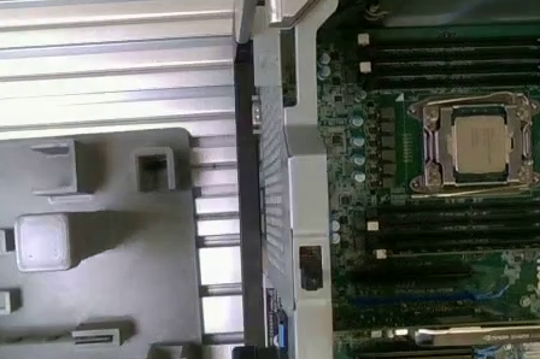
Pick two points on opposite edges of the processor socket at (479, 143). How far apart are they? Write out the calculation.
Actual span ≈ 8.2 cm
Edges: (424, 144), (532, 143)
Span in pixels = √((532 - 424)² + (144 - 143)²) = 108 px
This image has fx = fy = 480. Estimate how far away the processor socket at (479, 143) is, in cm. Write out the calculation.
Distance = focal length · actual span / span in pixels = 480 · 8.2 / 108 = 36.4 cm
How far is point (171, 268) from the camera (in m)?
0.374
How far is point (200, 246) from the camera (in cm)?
38.0
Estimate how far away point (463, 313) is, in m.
0.313
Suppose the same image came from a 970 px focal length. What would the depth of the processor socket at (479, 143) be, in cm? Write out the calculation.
Distance = focal length · actual span / span in pixels = 970 · 8.2 / 108 = 73.6 cm
